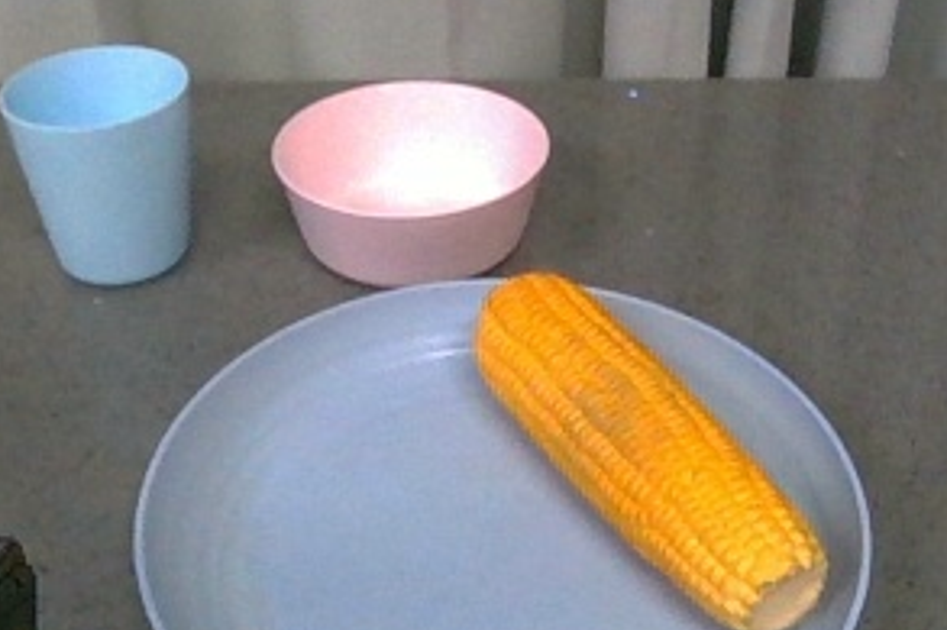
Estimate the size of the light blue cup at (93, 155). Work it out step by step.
Real size ≈ 10.5 cm
Edges: (93, 46), (93, 282)
Size in pixels = 282 − 46 = 236 px
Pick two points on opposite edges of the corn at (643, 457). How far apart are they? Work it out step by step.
Real size ≈ 4.6 cm
Edges: (592, 505), (701, 404)
Size in pixels = √((701 − 592)² + (505 − 404)²) = 149 px
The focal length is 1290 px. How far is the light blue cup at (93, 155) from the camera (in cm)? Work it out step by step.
Depth = focal length × real size / size in pixels = 1290 × 10.5 / 236 = 57.4 cm
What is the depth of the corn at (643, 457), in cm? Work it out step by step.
Depth = focal length × real size / size in pixels = 1290 × 4.6 / 149 = 39.8 cm
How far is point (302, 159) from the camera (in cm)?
58.7
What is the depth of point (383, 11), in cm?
70.1
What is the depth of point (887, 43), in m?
0.708
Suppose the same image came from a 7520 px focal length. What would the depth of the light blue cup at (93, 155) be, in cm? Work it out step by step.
Depth = focal length × real size / size in pixels = 7520 × 10.5 / 236 = 334.6 cm
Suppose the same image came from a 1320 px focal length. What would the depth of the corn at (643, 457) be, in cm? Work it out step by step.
Depth = focal length × real size / size in pixels = 1320 × 4.6 / 149 = 40.8 cm
